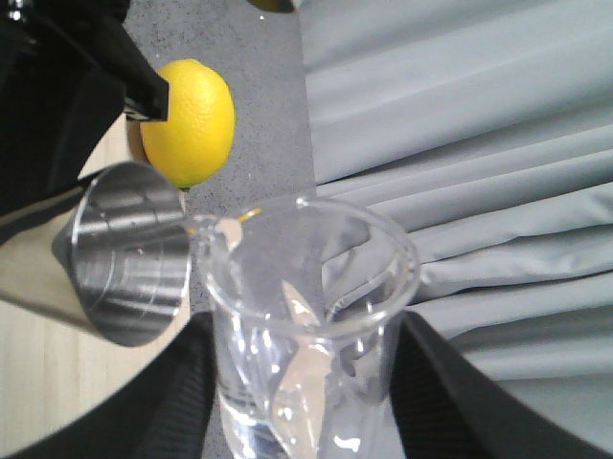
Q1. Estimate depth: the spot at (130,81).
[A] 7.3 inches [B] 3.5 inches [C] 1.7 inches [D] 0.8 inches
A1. [A]

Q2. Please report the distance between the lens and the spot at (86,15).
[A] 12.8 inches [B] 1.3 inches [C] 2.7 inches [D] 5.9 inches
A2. [D]

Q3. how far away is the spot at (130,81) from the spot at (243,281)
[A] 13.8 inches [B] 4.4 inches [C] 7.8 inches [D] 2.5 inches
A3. [B]

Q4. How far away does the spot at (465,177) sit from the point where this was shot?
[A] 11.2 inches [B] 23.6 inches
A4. [B]

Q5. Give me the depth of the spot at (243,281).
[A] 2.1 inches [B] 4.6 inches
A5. [B]

